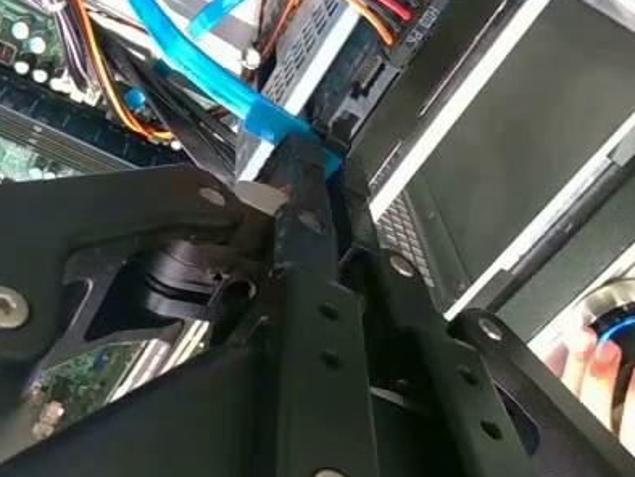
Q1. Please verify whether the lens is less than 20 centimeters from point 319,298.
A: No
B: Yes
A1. B

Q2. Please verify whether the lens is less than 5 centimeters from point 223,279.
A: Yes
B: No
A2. B

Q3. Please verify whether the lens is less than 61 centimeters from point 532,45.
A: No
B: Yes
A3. B

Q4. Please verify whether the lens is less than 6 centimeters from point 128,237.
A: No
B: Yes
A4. A

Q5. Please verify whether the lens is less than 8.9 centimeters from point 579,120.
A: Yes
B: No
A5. B

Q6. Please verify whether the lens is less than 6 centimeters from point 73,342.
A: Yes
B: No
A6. B

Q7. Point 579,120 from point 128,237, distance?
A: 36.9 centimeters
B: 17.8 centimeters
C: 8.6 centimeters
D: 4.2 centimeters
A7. B

